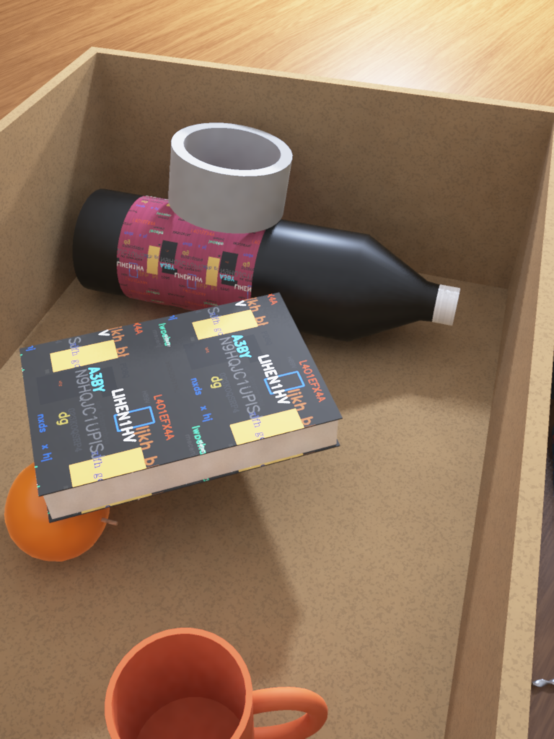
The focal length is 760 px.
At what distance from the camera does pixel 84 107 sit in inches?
25.72

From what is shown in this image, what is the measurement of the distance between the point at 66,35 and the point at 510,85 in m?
0.64

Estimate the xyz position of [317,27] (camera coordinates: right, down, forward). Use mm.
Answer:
(62, -517, 1157)

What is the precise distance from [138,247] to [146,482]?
9.55 inches

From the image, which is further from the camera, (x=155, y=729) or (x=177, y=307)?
(x=177, y=307)

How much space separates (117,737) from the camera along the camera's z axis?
13.21 inches

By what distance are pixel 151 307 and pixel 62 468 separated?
0.27 meters

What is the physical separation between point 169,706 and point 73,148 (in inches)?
17.86

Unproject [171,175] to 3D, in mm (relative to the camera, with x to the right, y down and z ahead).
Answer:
(-82, -150, 591)

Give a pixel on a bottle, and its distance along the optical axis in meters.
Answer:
[240, 266], 0.594 meters

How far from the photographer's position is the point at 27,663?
43.8 centimetres

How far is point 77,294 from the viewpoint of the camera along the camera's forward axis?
682 millimetres

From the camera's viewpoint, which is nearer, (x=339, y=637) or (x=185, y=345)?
(x=339, y=637)

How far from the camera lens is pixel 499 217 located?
646 mm

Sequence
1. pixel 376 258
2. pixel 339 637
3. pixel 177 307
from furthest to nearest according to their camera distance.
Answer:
pixel 177 307
pixel 376 258
pixel 339 637

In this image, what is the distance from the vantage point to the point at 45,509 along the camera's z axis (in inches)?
17.50

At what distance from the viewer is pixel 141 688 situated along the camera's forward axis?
38.6 centimetres

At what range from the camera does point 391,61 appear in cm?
106.6

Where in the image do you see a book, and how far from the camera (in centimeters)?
(172, 404), 45.7 centimeters
